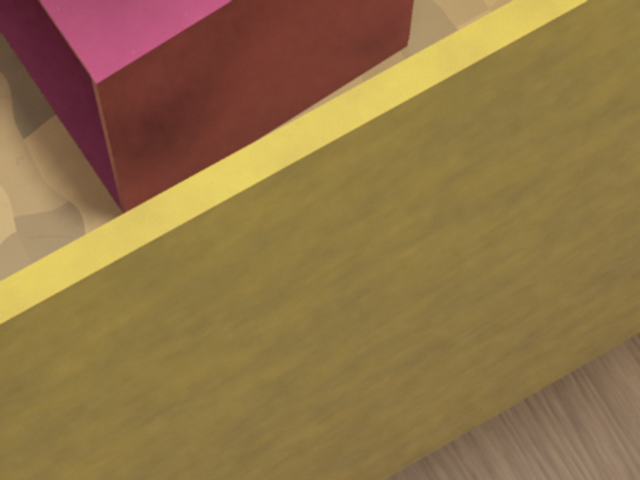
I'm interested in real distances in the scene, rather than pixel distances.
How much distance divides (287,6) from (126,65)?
0.13m

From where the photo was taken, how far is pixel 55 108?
5.732 ft

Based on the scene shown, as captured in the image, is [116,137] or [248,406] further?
[248,406]

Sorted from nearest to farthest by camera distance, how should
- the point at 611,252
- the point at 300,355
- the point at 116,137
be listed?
the point at 116,137 → the point at 300,355 → the point at 611,252

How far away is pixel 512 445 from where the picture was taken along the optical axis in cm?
238.8

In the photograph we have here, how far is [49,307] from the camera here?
1.27m

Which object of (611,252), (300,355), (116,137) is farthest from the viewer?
(611,252)

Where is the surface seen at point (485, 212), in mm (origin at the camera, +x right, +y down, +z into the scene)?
(110, -18, 1610)

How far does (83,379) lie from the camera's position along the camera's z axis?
1435mm

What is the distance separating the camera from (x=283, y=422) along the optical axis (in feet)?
6.12

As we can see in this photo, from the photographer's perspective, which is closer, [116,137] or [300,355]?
[116,137]

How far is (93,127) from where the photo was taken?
5.719ft

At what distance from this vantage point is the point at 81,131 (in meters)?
1.74

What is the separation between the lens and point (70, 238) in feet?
5.66

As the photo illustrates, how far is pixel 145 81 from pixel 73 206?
0.25 meters

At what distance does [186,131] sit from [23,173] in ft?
0.53

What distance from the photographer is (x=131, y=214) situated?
49.91 inches

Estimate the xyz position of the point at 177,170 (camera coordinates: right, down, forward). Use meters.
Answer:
(-0.099, -0.048, 1.697)

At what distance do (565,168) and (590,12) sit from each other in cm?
30.5

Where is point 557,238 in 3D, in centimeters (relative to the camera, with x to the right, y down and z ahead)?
(17.6, -0.1, 180.8)

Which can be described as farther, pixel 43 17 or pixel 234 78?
pixel 43 17

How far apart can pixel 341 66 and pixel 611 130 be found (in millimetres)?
219

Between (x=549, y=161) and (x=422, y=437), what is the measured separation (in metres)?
0.74
